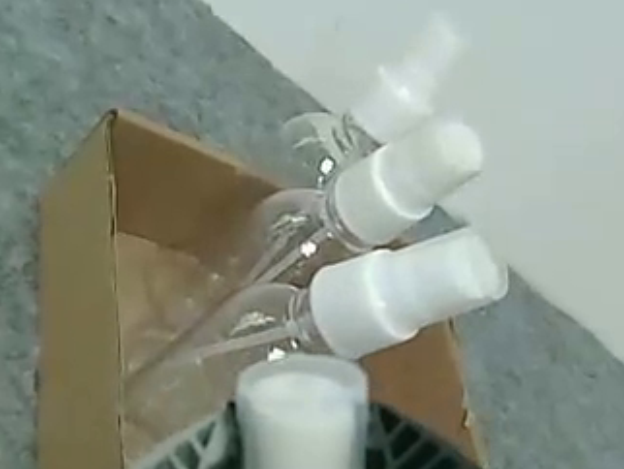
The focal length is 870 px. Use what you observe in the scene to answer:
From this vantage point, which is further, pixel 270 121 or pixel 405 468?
pixel 270 121

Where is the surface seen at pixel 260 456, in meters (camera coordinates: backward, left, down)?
(-0.126, 0.008, 0.032)

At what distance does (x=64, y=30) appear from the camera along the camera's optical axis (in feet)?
1.16

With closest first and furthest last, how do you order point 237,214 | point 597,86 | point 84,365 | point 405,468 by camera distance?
point 405,468 → point 84,365 → point 237,214 → point 597,86

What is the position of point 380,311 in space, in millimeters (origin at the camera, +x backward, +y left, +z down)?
(-221, -17, 19)

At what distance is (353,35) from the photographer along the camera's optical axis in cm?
48.7

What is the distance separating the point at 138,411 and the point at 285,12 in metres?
0.28

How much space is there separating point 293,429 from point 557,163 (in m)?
0.41

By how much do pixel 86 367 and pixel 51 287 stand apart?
38 mm

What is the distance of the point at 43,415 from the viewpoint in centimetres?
25.1

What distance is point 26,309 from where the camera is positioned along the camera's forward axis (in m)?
0.27

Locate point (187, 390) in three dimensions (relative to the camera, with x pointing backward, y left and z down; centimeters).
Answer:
(-26.9, 3.9, 4.8)

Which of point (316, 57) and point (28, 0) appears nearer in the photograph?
point (28, 0)

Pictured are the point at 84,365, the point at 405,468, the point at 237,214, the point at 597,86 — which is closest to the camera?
the point at 405,468

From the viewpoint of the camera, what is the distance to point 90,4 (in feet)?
1.22

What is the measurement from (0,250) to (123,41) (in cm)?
13.1

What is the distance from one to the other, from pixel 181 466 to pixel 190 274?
214mm

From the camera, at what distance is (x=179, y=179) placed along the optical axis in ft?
1.03

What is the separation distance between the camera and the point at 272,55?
0.50 m

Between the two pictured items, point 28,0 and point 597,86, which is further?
point 597,86

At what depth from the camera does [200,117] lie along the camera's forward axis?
0.37 metres

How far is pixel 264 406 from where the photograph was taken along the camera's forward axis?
127 millimetres

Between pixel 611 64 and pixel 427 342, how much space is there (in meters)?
0.20
